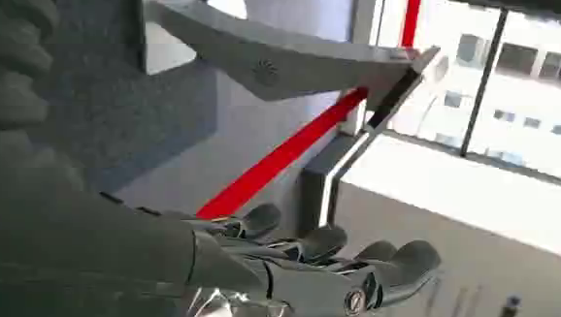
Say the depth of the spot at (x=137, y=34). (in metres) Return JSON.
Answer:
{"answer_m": 1.433}
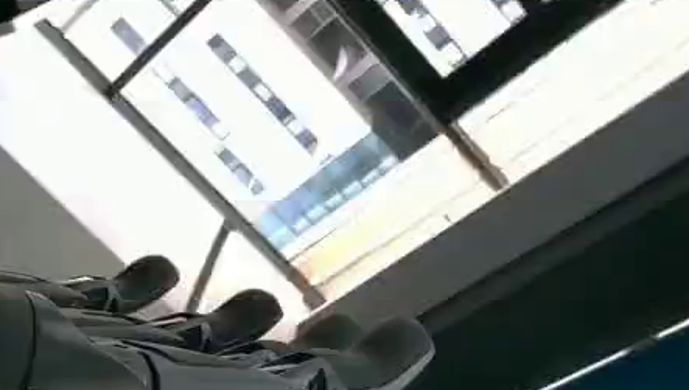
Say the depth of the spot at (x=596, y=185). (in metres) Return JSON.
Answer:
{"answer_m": 2.698}
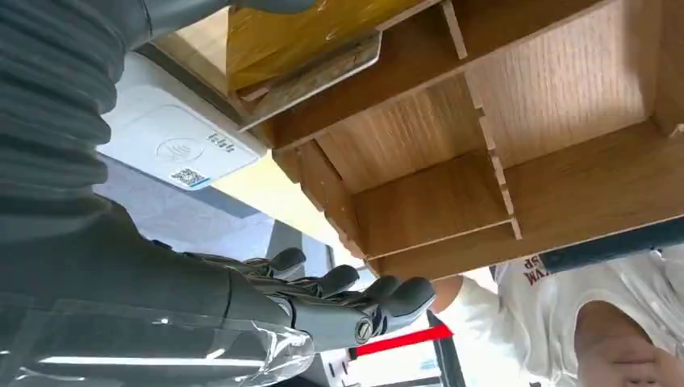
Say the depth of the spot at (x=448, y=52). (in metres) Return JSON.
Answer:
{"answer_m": 0.157}
